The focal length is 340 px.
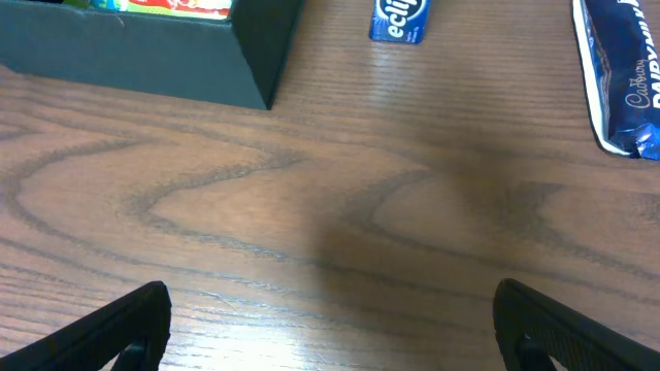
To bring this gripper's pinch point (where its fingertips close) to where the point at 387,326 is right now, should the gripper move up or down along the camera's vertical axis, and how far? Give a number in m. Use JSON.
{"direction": "down", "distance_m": 0.042}

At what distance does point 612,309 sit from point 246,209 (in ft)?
0.685

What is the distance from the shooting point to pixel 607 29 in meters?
0.217

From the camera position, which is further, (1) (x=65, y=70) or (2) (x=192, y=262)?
(1) (x=65, y=70)

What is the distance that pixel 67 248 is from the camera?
205mm

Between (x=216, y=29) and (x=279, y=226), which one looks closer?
(x=216, y=29)

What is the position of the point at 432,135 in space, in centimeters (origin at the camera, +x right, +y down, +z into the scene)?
(6.8, -3.1, 21.6)

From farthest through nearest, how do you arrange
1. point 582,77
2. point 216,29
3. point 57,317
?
point 582,77, point 57,317, point 216,29

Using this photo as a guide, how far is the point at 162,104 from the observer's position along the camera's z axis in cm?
23.6

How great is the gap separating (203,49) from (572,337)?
0.194 metres

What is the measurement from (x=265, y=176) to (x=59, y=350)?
0.156 meters

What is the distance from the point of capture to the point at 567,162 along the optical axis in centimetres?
20.4

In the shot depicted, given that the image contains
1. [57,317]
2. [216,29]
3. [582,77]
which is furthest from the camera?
[582,77]

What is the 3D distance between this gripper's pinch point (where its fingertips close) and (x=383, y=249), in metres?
0.104

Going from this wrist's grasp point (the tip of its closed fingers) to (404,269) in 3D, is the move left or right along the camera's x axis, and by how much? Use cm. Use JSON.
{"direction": "right", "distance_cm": 4.4}

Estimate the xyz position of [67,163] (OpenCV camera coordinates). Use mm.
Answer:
(-176, -14, 225)

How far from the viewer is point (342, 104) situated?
8.95 inches

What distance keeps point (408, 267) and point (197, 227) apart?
128mm

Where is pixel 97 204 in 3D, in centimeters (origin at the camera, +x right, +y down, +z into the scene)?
(-14.8, 1.3, 21.4)

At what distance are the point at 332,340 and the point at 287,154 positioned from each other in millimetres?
114

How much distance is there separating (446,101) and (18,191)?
0.957 feet

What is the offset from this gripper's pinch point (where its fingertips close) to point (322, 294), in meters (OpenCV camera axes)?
(-0.002, 0.027, 0.092)

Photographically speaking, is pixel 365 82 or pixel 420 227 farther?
pixel 365 82

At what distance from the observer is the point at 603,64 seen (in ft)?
0.707

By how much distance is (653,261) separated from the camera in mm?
182

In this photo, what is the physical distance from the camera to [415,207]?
7.89 inches

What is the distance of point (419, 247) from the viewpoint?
0.631 ft
